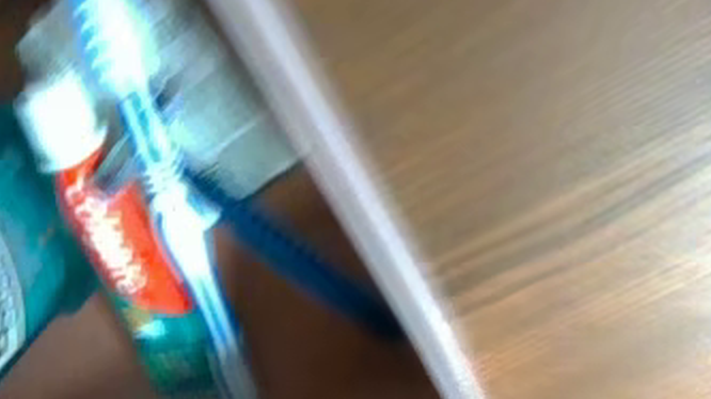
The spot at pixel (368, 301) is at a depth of 26.7 cm.
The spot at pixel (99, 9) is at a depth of 18.2 cm.
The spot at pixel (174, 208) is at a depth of 22.5 cm.
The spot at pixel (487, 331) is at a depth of 27.9 cm.
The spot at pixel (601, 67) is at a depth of 25.1 cm.
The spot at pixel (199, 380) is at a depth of 27.1 cm.
